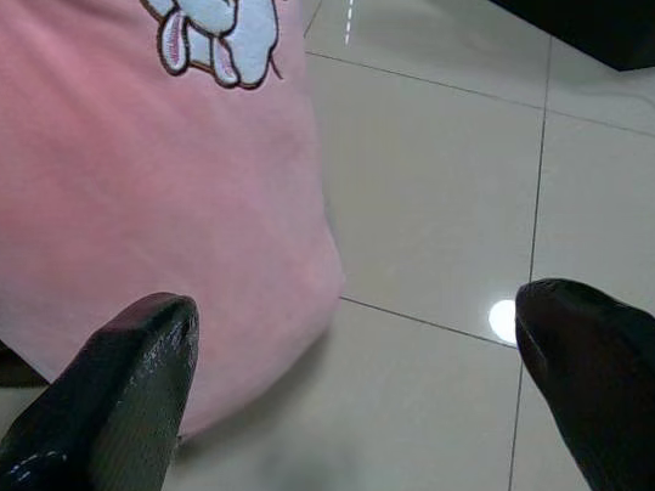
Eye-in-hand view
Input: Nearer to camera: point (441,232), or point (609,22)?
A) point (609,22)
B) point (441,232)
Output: B) point (441,232)
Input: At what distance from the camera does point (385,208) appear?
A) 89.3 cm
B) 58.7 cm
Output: A) 89.3 cm
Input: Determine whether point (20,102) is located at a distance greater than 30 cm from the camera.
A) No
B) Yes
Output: A) No
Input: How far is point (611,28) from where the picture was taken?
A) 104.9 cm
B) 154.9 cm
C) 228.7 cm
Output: A) 104.9 cm
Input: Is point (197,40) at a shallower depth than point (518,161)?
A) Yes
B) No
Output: A) Yes
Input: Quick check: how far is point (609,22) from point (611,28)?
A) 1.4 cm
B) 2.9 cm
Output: A) 1.4 cm
